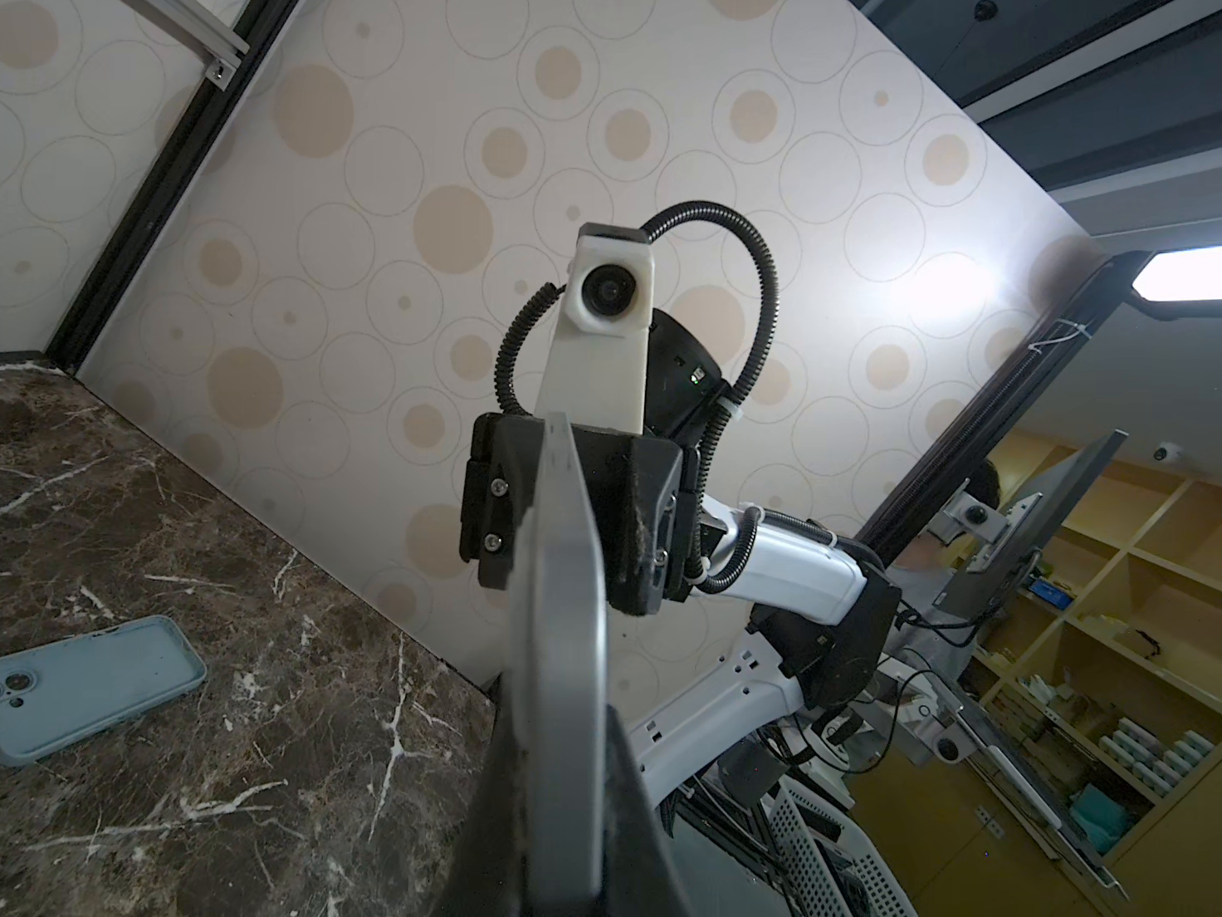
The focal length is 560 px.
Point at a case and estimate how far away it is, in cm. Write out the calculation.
Pixel: (83, 689)
Edges: (64, 639), (104, 729)
Apparent span = sqrt((104 - 64)^2 + (729 - 639)^2) = 98 px
Real span: about 7.6 cm
Distance from the camera = focal length * real span / apparent span = 560 * 7.6 / 98 = 43.4 cm
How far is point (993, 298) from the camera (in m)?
0.716
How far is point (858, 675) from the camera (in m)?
0.470
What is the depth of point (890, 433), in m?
0.747
